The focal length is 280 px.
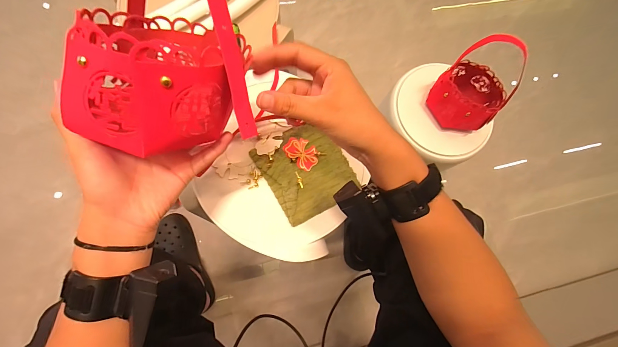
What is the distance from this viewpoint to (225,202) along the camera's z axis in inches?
15.40

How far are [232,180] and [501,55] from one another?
1.059m

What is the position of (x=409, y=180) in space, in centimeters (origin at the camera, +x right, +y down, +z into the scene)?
(9.4, 0.7, 26.6)

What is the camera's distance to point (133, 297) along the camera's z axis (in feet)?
0.749

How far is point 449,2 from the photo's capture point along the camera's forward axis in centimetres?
102.8

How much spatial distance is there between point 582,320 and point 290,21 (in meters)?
1.316

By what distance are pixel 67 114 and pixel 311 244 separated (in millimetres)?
293

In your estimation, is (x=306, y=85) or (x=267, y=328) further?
(x=267, y=328)

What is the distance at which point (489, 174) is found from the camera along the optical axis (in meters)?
0.928

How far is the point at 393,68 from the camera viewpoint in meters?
0.926

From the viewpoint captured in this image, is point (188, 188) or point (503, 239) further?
point (503, 239)

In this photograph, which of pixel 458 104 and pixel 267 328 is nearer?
pixel 458 104

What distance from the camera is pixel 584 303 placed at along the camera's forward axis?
2.714ft

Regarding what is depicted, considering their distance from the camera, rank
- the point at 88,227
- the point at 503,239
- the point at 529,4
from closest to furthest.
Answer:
the point at 88,227 < the point at 503,239 < the point at 529,4

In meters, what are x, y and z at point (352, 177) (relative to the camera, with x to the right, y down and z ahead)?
(0.061, 0.006, 0.397)

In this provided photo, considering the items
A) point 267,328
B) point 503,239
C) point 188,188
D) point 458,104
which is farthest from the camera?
point 503,239

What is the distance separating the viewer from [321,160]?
408mm

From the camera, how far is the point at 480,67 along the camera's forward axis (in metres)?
0.530

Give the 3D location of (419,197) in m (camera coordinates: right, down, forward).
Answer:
(0.103, 0.022, 0.264)

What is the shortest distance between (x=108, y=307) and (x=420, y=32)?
1.135m

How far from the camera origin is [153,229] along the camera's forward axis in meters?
0.257

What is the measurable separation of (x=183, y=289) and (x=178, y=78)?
36.2 cm

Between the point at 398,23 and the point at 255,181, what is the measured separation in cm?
90.9
